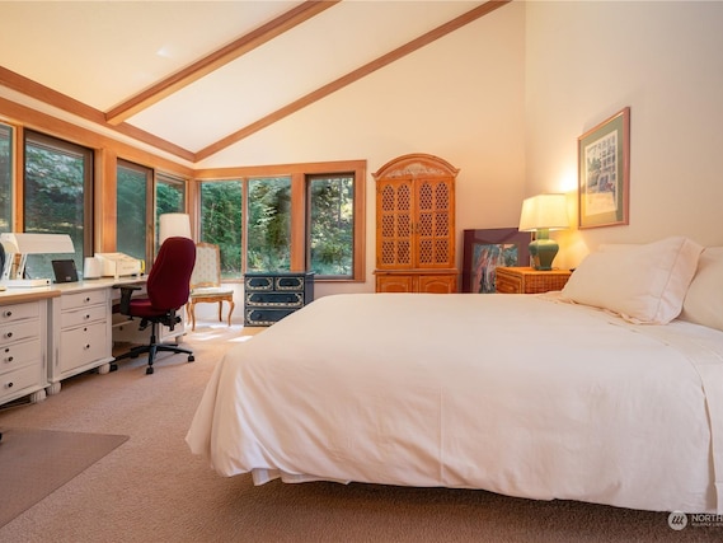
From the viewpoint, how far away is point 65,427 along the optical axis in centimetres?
193

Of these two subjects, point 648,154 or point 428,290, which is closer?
point 648,154

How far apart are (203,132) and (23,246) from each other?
2.72 meters

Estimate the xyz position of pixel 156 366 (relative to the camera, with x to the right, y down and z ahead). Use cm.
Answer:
(-182, 85, 303)

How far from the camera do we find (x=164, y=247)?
2.85 metres

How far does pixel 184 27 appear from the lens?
9.66 feet

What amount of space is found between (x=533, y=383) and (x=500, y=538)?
1.93 ft

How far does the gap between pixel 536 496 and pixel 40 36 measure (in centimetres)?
403

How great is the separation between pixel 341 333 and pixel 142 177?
421 cm

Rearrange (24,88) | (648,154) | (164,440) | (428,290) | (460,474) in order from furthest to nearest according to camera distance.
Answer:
(428,290), (24,88), (648,154), (164,440), (460,474)

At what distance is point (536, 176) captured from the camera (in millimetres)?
3880

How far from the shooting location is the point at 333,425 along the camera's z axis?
1.13 m

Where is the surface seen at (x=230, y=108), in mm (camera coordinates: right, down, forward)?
(-1652, -2050, 4316)

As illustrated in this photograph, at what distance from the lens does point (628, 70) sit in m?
2.32

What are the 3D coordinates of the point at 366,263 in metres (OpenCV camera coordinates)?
(0.07, -0.10, 4.67)

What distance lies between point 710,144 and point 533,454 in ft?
6.00

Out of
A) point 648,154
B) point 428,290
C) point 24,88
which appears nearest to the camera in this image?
point 648,154

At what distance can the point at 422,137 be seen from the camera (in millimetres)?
4491

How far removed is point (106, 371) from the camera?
112 inches

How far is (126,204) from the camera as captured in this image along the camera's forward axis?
4019 mm

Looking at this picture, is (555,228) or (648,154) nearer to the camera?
(648,154)

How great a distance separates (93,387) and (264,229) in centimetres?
294

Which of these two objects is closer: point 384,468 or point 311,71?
point 384,468
